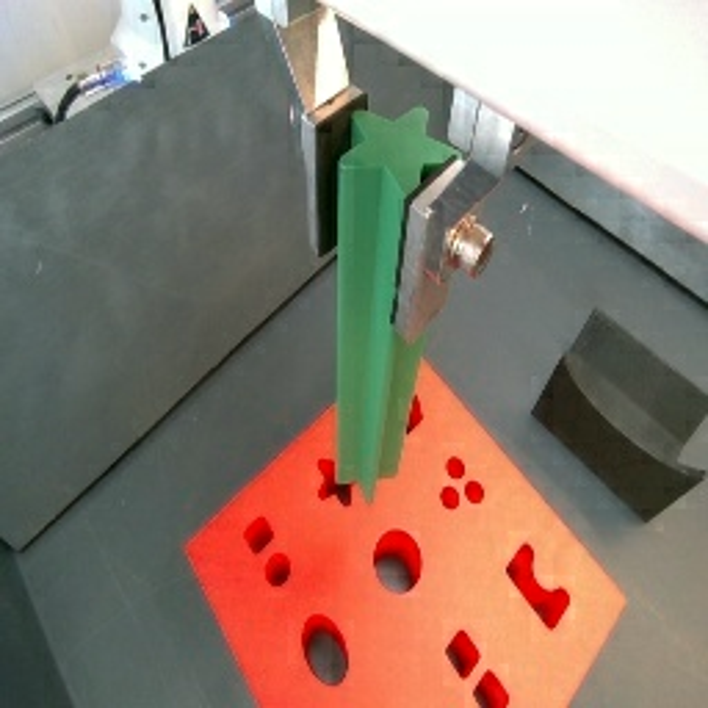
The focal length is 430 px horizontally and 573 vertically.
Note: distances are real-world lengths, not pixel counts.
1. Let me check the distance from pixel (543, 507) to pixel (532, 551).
2.9 centimeters
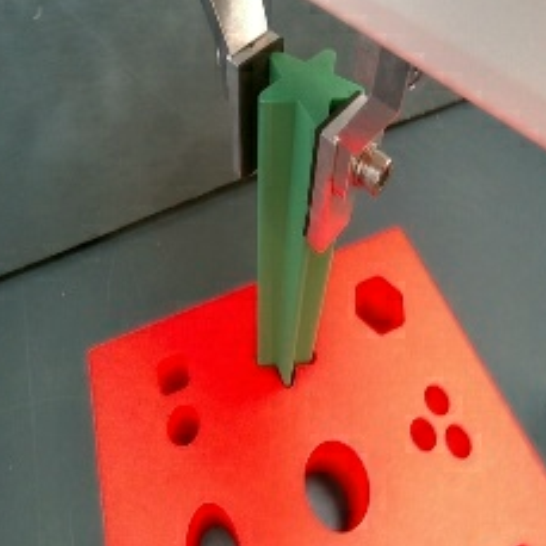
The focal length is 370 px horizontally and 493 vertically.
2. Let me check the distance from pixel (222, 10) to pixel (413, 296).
19.8 centimeters
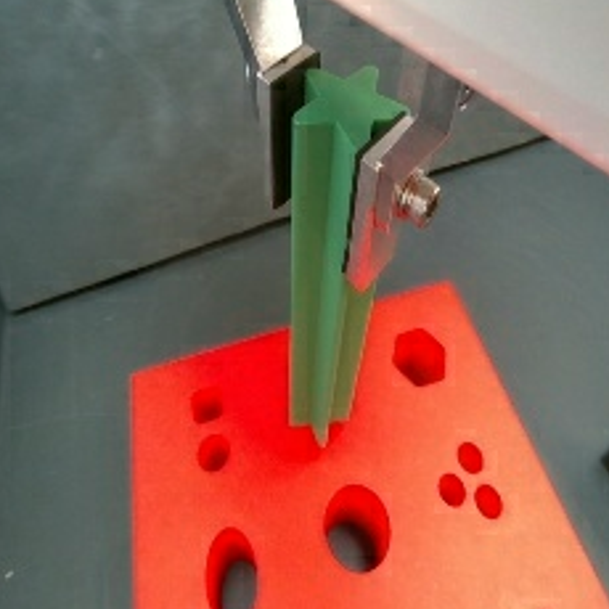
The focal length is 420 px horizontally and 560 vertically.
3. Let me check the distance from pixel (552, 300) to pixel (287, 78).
33.1 centimeters
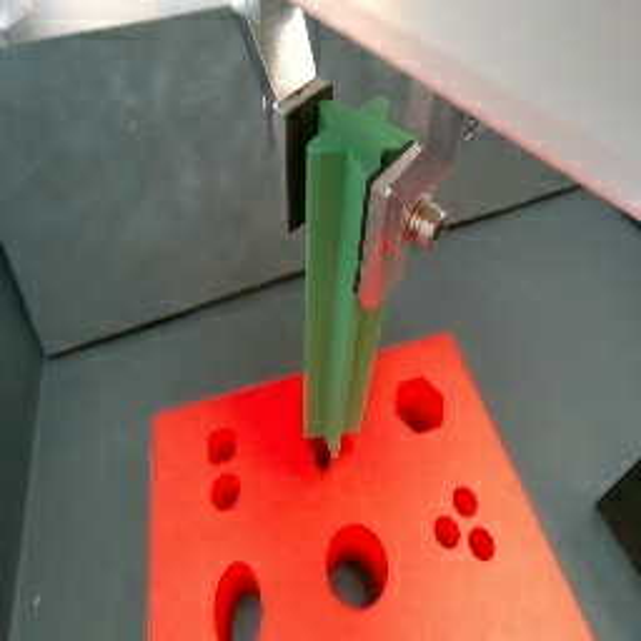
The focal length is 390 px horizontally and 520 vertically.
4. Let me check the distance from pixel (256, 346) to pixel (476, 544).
22.2 centimeters
